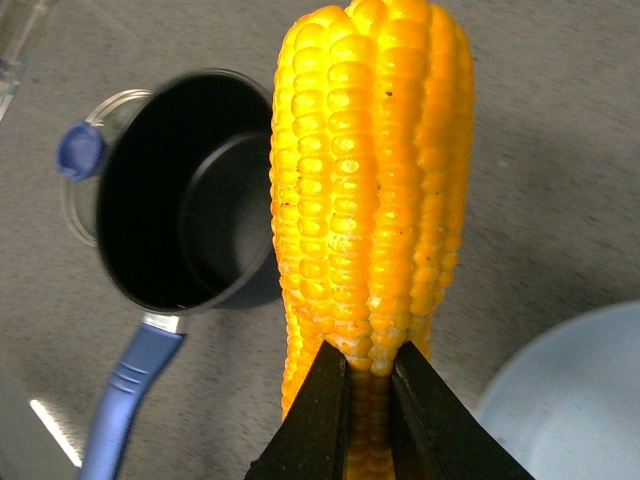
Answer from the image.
3D dist the corn located at (370, 191) to the spot at pixel (108, 241) = 28 cm.
far object the corn located at (370, 191) vs the pot located at (185, 191) = The pot.
the spot at pixel (387, 341) depth = 9 cm.
measured depth of the spot at pixel (320, 297) = 9 cm.
the spot at pixel (191, 252)-the spot at pixel (354, 22) closer to camera = The spot at pixel (354, 22).
spatial distance the spot at pixel (189, 431) to the pot located at (185, 191) = 21 cm.
distance from the spot at pixel (225, 436) to the spot at pixel (387, 341) = 29 cm.
depth at the spot at pixel (189, 431) = 34 cm.
